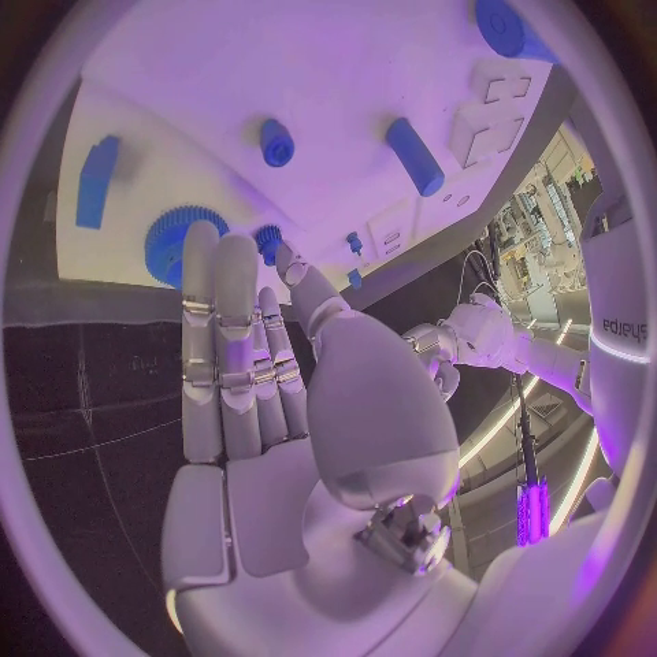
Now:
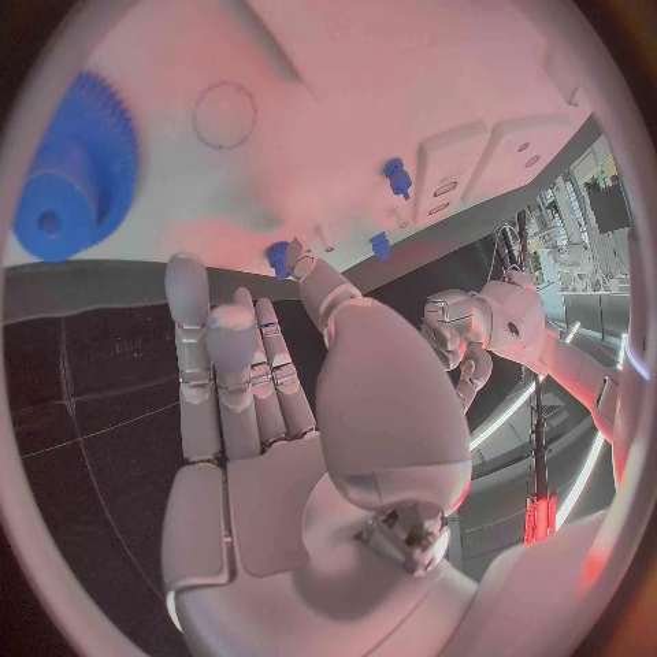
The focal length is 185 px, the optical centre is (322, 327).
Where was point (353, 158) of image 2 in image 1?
[327, 238]
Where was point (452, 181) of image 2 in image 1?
[395, 233]
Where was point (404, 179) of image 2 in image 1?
[358, 244]
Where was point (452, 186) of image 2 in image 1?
[397, 236]
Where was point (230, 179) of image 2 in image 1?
[264, 256]
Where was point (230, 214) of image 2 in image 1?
[261, 270]
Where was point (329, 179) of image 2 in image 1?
[314, 249]
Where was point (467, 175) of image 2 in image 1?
[407, 226]
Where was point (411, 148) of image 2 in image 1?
[360, 225]
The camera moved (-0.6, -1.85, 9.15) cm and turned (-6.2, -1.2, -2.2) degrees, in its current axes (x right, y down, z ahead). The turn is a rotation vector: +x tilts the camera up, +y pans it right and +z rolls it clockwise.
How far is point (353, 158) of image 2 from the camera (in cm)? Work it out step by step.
Match in image 1: (327, 238)
Lens distortion: too large to triangulate
Depth by eye ~ 8.8 cm
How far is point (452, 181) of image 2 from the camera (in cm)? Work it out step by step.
Match in image 1: (395, 233)
Lens distortion: too large to triangulate
Depth by eye ~ 11.7 cm
